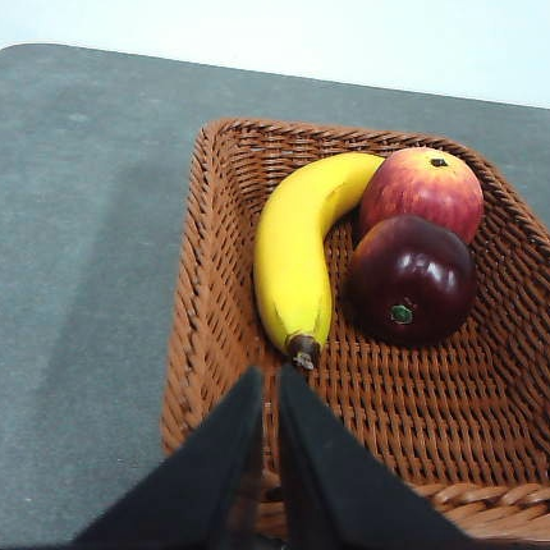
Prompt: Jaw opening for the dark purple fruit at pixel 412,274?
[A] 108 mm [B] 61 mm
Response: [B] 61 mm

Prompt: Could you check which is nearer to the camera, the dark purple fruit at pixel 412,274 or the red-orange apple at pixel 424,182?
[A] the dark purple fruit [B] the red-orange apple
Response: [A] the dark purple fruit

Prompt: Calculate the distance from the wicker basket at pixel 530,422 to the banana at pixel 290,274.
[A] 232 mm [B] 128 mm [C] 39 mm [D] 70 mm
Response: [B] 128 mm

